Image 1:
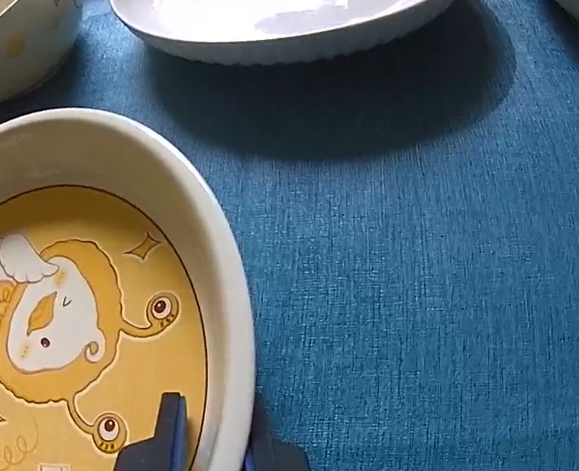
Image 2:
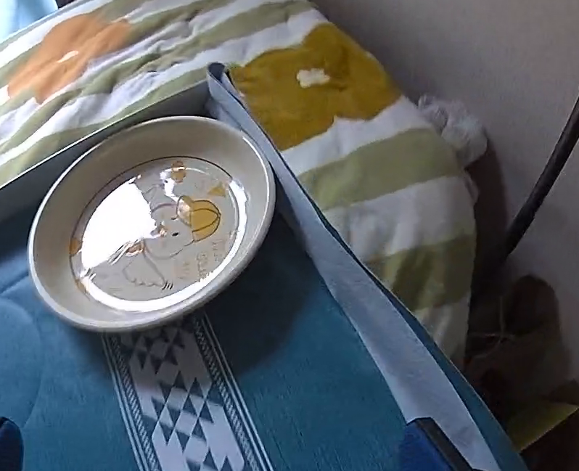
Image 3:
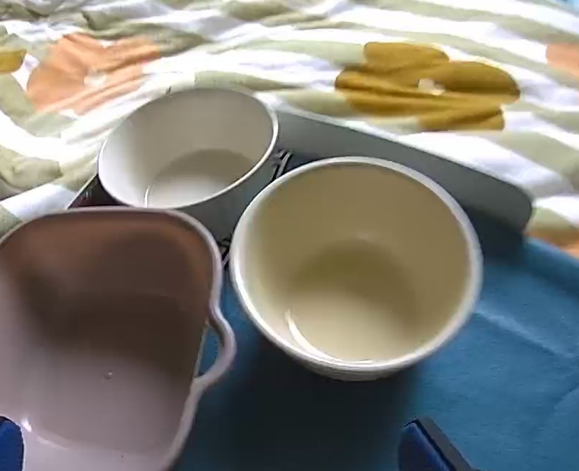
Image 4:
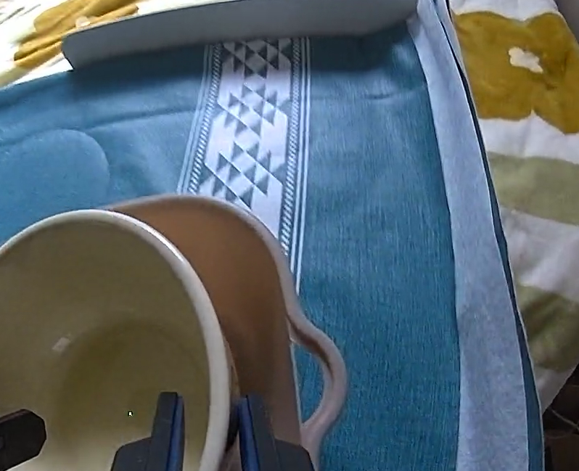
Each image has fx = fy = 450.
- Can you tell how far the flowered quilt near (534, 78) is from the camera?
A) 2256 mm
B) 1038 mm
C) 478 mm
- C
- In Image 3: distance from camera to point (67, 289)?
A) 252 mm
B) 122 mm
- A
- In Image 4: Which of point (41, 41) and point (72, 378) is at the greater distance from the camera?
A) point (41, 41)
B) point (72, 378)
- A
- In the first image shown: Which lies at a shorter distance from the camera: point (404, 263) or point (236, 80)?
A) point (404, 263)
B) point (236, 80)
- A
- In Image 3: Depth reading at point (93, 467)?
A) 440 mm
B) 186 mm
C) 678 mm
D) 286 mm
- B
